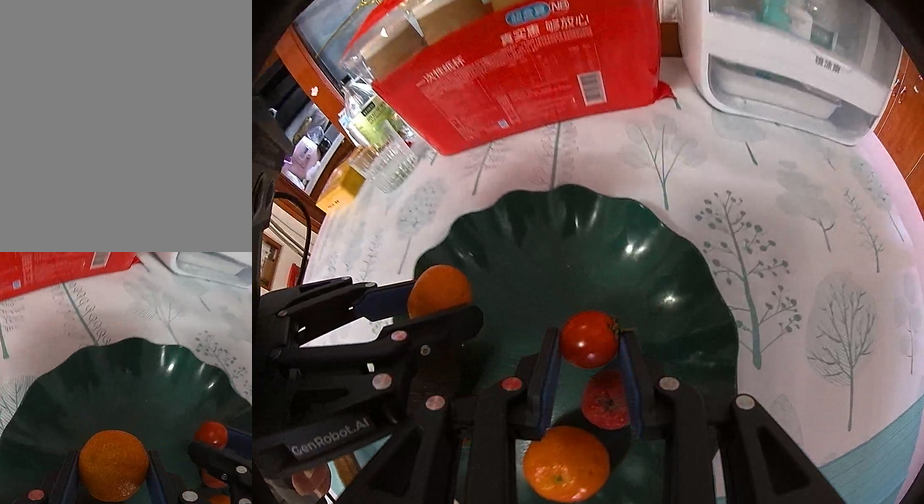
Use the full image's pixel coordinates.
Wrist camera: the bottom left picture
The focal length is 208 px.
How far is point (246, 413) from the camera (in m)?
0.175
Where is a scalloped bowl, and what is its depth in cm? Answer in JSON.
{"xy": [145, 385], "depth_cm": 17.6}
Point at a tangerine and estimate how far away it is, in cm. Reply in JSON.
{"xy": [113, 465], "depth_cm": 9.7}
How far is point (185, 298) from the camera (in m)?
0.250
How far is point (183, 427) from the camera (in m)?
0.175
